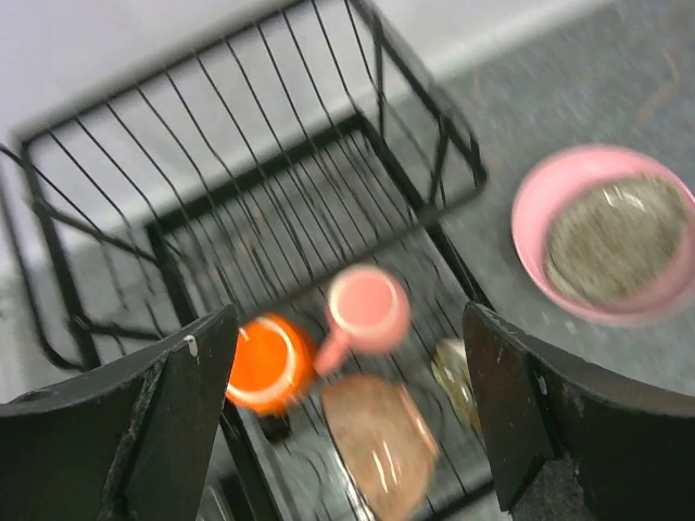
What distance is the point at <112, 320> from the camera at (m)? 0.508 metres
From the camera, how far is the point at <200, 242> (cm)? 52.0 centimetres
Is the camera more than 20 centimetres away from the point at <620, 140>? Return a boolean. true
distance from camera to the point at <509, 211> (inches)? 19.6 inches
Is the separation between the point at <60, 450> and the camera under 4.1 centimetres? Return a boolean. false
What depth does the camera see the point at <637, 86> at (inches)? 20.6 inches
